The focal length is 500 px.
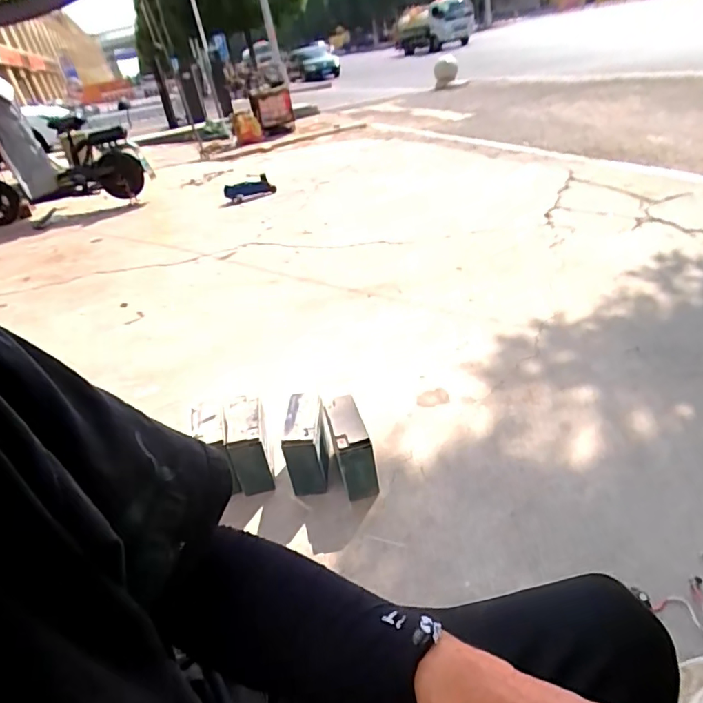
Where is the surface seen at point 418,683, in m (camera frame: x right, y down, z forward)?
(0.039, 0.193, 0.290)

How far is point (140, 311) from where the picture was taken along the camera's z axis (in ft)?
6.621

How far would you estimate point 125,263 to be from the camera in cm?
255.8

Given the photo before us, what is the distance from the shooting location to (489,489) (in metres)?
1.099

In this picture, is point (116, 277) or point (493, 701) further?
point (116, 277)

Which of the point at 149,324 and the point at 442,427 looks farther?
the point at 149,324

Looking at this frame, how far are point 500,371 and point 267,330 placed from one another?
0.873 m

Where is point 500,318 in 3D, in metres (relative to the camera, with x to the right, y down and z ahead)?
(0.503, -0.111, 1.685)

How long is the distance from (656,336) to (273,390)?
1202 mm

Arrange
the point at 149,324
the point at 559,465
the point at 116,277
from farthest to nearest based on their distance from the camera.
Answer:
1. the point at 116,277
2. the point at 149,324
3. the point at 559,465

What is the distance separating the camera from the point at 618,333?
156.0cm

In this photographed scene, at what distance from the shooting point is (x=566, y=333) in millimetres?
1609

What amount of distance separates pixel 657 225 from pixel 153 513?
2621 millimetres

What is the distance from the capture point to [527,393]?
136.4 cm

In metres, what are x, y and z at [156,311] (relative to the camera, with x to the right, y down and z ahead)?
(-0.777, -0.158, 1.977)

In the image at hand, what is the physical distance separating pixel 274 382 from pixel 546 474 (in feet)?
3.086

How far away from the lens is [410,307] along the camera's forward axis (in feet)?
6.103

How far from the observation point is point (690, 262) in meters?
1.888

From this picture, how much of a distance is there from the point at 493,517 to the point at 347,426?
1.204 feet

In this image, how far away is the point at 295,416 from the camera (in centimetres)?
113.2

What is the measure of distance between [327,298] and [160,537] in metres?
1.800

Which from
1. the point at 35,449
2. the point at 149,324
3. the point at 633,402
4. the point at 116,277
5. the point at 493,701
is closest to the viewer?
the point at 35,449
